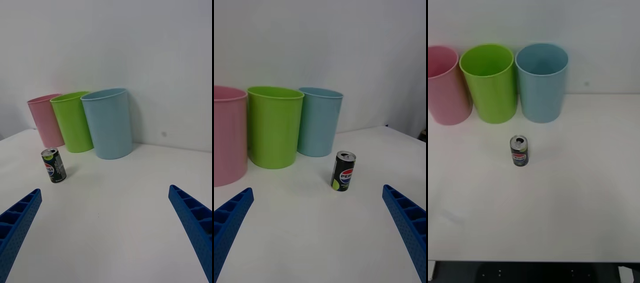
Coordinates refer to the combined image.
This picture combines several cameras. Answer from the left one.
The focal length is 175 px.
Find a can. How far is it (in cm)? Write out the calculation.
Position in the image: (54, 165)
Endpoints: (47, 148), (60, 181)
Size in the image = sqrt((60 - 47)^2 + (181 - 148)^2) = 35 px
Actual size: about 11.3 cm
Depth = focal length * actual size / size in the image = 175 * 11.3 / 35 = 56.5 cm
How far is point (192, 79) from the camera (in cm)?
49.6
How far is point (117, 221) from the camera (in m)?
0.38
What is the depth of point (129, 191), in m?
0.46
